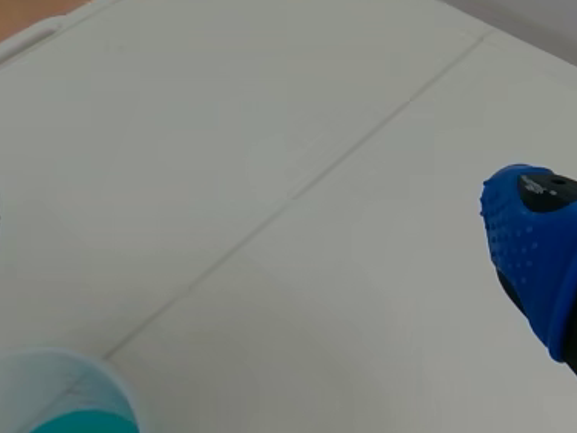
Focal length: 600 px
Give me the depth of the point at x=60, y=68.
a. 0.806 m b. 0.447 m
b
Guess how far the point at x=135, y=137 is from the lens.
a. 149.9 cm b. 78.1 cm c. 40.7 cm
c
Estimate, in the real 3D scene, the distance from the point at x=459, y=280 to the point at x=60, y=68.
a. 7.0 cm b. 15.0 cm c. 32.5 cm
c
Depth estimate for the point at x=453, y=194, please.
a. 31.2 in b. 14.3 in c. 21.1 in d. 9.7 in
b
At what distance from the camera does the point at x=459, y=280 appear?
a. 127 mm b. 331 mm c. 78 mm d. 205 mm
b
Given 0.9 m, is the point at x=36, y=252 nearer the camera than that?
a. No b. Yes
b
